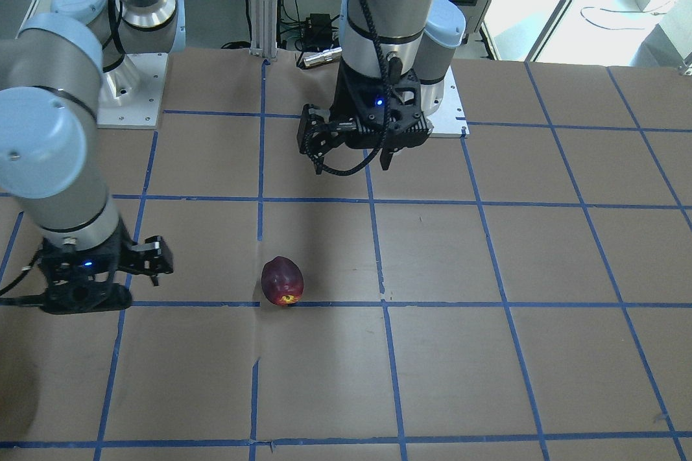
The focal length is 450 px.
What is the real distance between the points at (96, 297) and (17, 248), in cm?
56.3
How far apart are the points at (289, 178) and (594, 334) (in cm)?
67.5
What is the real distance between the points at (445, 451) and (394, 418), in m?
0.094
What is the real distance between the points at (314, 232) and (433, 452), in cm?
45.3
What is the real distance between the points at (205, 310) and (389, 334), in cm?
34.3
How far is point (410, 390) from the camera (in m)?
0.791
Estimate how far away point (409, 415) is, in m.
0.767
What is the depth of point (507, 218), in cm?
98.1
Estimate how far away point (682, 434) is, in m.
0.770
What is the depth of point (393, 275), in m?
0.898
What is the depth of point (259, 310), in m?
0.847
